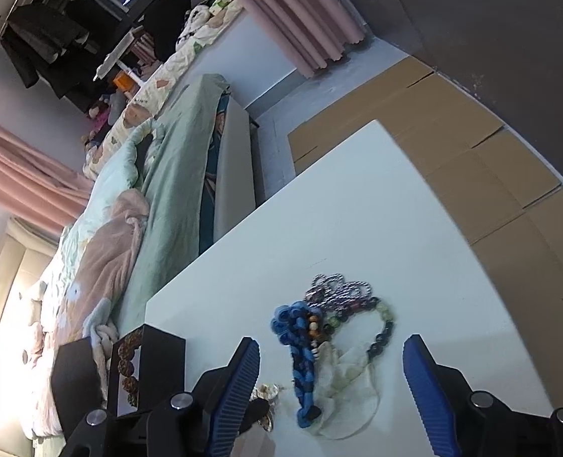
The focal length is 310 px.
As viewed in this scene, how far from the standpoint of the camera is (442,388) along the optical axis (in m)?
0.071

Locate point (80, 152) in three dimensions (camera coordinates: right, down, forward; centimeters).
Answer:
(-163.5, -64.2, 205.6)

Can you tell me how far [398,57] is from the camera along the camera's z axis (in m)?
1.202

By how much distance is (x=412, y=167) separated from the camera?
24.2 cm

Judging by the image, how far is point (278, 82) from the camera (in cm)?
167.7

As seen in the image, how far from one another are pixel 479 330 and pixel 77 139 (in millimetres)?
2796

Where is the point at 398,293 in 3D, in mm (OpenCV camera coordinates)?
(80, 44, 198)

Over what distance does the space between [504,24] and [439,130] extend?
1.516ft

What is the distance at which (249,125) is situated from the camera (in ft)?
5.451

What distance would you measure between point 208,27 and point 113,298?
4.885 ft

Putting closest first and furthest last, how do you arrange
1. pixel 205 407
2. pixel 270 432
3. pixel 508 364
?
1. pixel 205 407
2. pixel 508 364
3. pixel 270 432

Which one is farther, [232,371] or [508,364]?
[508,364]

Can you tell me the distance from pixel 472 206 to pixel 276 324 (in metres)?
0.633

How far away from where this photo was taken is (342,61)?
5.032 feet

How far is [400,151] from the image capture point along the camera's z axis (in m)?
0.262

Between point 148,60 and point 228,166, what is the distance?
1732 mm

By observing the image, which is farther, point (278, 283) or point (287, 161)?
point (287, 161)

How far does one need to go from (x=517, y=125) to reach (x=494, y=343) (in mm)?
769

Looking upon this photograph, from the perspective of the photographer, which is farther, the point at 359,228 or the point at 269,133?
the point at 269,133

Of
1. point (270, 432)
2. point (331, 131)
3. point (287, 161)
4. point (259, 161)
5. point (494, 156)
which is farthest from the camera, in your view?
point (259, 161)

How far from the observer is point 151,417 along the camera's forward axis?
2.62 inches

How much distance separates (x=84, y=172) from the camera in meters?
1.920

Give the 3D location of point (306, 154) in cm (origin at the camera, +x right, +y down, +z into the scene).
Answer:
(9.5, -30.4, 124.5)
